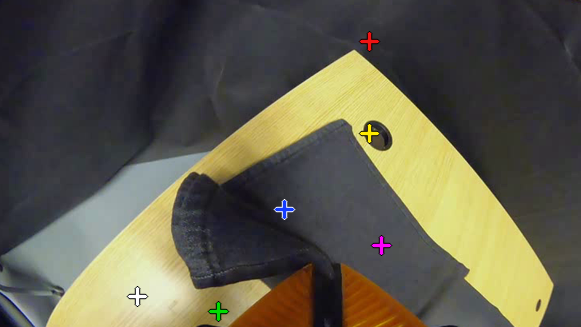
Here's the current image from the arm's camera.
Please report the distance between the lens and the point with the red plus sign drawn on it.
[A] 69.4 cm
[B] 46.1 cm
[B]
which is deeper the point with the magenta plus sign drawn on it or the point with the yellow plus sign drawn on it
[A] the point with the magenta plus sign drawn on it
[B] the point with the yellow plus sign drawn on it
[B]
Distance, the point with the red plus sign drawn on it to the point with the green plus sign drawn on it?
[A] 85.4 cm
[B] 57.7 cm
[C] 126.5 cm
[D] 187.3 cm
[B]
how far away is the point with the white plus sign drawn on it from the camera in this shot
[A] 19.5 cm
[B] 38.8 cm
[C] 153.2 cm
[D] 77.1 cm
[A]
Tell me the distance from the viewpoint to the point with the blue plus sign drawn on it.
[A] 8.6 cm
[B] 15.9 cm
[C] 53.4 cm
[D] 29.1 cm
[D]
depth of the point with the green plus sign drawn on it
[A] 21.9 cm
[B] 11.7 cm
[A]
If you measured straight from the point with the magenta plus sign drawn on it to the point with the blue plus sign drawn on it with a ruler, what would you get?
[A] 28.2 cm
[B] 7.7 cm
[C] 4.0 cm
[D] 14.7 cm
[D]
